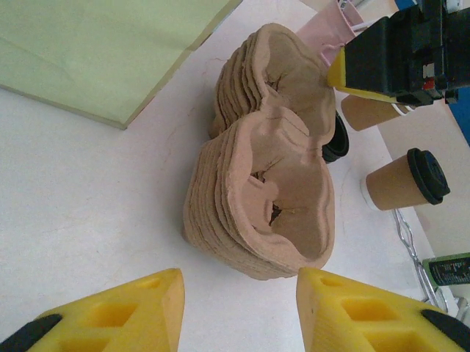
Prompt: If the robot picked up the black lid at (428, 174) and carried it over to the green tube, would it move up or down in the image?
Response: Down

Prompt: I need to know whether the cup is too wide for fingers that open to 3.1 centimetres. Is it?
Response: Yes

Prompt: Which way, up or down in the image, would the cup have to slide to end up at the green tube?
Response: Down

